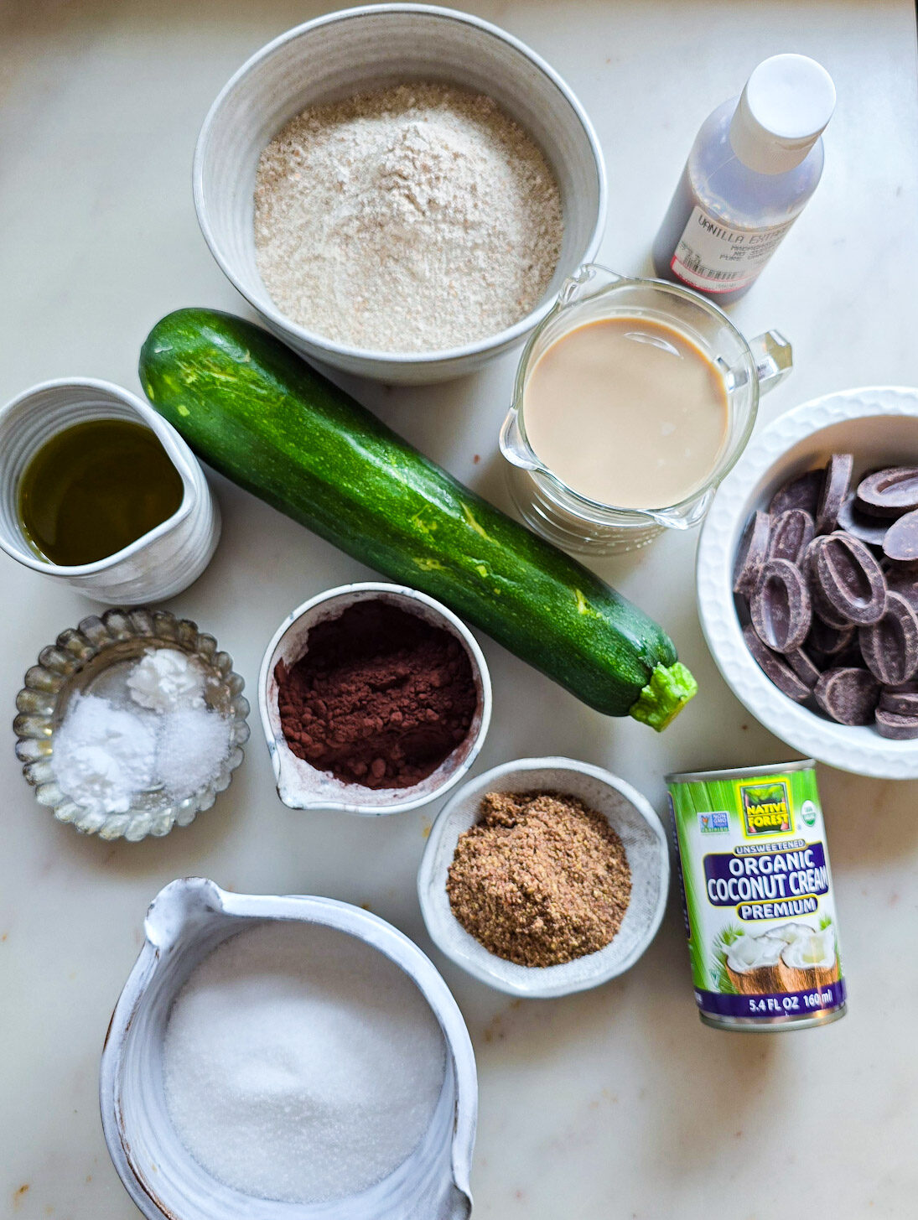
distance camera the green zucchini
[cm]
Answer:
Roughly 38.6 cm
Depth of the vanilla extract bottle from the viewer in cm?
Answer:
Roughly 35.4 cm
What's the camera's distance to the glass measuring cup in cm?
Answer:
Roughly 37.9 cm
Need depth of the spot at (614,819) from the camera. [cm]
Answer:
Roughly 40.2 cm
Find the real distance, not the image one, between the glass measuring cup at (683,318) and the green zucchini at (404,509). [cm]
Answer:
Roughly 11.4 cm
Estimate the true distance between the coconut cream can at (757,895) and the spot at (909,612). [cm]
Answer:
Roughly 11.0 cm
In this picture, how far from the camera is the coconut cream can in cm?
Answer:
Roughly 37.1 cm
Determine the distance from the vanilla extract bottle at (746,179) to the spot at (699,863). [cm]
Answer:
Roughly 22.1 cm
